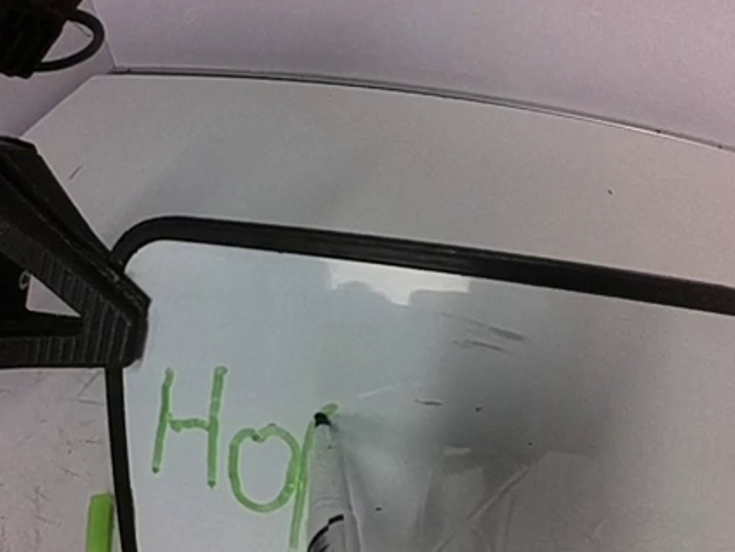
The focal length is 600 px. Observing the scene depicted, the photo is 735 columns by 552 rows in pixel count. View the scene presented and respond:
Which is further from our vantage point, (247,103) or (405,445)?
(247,103)

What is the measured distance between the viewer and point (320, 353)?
135 mm

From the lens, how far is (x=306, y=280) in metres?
0.132

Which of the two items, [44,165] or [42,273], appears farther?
[44,165]

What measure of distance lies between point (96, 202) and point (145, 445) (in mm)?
418

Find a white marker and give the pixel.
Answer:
(331, 542)

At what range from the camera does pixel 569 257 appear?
1.300 ft

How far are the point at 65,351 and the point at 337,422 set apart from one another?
73 millimetres

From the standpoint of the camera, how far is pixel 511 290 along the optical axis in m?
0.125

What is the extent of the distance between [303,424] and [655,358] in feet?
0.273

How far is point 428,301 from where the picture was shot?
12.8 cm

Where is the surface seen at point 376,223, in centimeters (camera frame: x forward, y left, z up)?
(44.1, -0.6, 3.9)

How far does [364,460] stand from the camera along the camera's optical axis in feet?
0.453

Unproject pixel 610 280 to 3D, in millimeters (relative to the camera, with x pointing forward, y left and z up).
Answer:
(118, -51, 0)

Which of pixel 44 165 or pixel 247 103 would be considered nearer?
pixel 44 165

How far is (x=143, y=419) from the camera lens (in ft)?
0.486

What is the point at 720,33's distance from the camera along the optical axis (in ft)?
1.422

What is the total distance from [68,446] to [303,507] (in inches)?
10.01
